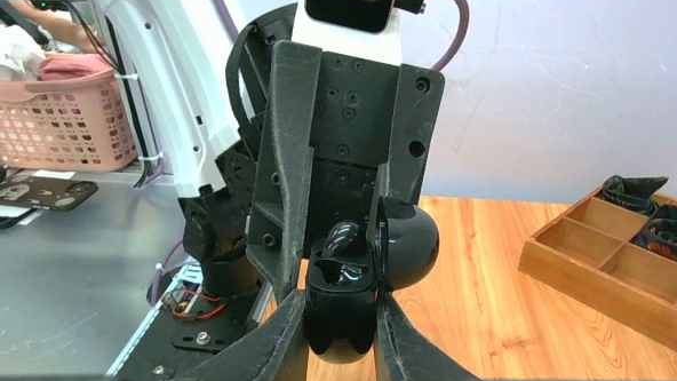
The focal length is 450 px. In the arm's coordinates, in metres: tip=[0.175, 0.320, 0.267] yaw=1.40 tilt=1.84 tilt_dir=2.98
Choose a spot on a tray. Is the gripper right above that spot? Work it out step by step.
Tray: pixel (611, 280)
Going straight down, the gripper lands at: (343, 301)
Gap right in the picture ≈ 0.293 m
Gap up in the picture ≈ 0.272 m
Picture right, in the arm's axes = (cos(yaw), sin(yaw)) = (cos(1.40), sin(1.40)) = (0.170, 0.985)
Picture up, in the arm's axes = (-sin(yaw), cos(yaw)) = (-0.985, 0.170)
Move = gap right × picture right + gap up × picture up = 0.293 × (0.170, 0.985) + 0.272 × (-0.985, 0.170) = (-0.218, 0.335) m
Goal = tip + move = (0.175, 0.320) + (-0.218, 0.335) = (-0.043, 0.655) m
Length of the move = √((-0.218)² + 0.335²) = 0.400 m
Lined up (within 0.02 m)? 0.400 ≥ 0.02, so no
